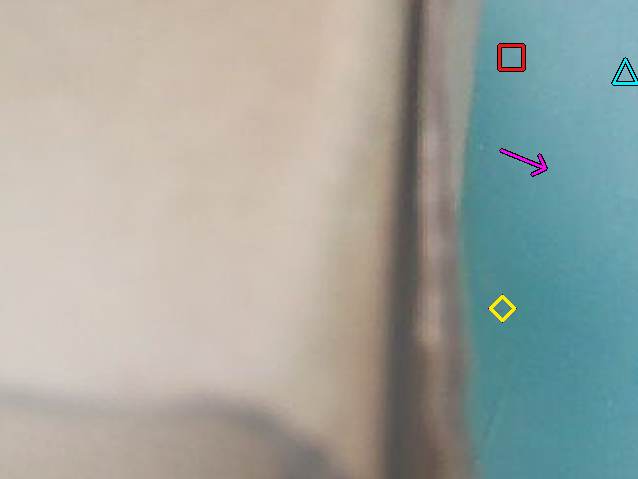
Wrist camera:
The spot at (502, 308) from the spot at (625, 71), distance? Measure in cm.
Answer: As the crow flies, the spot at (502, 308) to the spot at (625, 71) is 6.1 centimeters.
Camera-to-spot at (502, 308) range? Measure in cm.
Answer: The spot at (502, 308) sits 22.6 centimeters from the camera.
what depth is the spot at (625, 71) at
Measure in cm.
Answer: The camera depth at the spot at (625, 71) is 21.6 centimeters.
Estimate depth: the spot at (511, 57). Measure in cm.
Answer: The estimated depth of the spot at (511, 57) from the camera is 22.1 centimeters.
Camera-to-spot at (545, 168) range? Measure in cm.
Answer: Measured from the camera, the spot at (545, 168) is 22.1 centimeters away.
